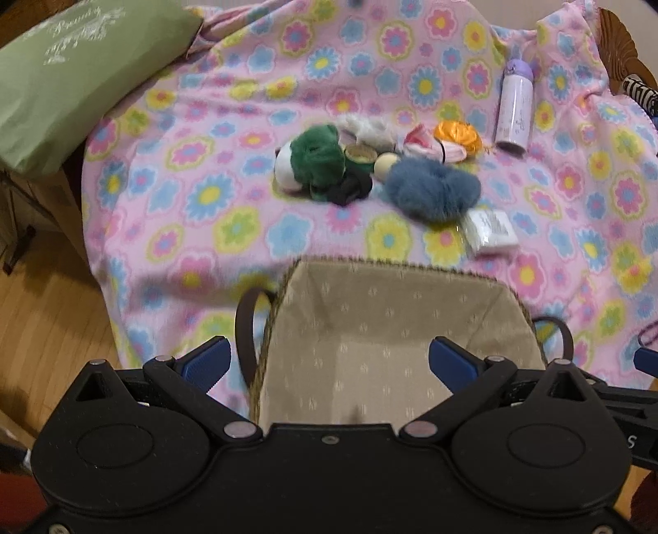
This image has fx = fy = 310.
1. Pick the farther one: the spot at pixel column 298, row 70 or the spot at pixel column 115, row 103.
the spot at pixel column 298, row 70
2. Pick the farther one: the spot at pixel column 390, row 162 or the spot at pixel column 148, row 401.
the spot at pixel column 390, row 162
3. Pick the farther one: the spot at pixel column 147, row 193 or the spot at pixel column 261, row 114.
the spot at pixel column 261, row 114
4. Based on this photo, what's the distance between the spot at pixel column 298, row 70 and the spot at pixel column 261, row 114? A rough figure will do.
12 cm
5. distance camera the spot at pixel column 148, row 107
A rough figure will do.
38 cm
